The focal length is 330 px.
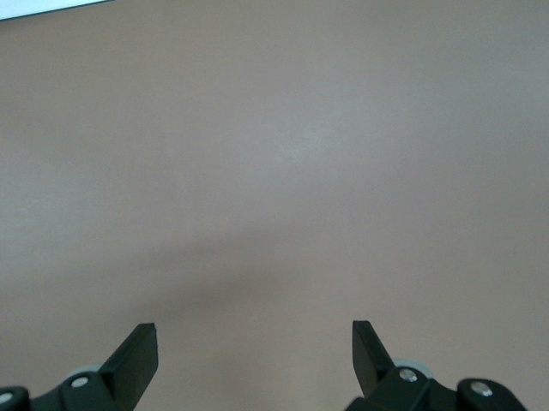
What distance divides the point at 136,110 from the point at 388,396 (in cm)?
63.5

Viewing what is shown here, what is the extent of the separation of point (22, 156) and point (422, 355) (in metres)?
0.86

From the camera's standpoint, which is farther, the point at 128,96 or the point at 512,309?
the point at 512,309

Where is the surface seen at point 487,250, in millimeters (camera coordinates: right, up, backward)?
(412, -85, -643)

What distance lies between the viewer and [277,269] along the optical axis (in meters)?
0.64

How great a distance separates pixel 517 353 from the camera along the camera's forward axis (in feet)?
2.17

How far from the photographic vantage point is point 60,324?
64.2 cm

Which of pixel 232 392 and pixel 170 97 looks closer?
pixel 170 97

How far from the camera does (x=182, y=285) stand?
0.64m

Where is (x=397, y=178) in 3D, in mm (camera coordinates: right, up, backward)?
(229, 54, -628)

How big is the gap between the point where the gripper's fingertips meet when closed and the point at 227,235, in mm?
478

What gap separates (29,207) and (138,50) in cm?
35.8

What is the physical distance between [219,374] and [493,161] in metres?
0.67

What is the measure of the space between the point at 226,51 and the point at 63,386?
0.61 metres

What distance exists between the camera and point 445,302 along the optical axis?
25.61 inches

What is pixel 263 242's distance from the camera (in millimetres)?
637

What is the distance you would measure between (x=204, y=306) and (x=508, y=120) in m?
0.68

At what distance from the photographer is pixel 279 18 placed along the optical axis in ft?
1.97

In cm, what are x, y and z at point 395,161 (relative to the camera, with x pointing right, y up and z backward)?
(22.5, 8.6, -62.5)

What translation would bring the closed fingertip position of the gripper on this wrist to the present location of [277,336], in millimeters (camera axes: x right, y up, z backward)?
(12, -194, -485)

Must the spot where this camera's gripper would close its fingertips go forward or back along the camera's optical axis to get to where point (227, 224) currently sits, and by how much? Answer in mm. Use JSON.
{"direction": "forward", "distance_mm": 469}

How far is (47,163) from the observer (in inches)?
24.19

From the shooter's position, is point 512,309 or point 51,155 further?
point 512,309

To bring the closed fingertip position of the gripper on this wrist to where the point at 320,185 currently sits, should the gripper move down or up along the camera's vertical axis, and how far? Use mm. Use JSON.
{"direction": "up", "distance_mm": 100}

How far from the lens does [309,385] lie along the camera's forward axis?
2.161ft
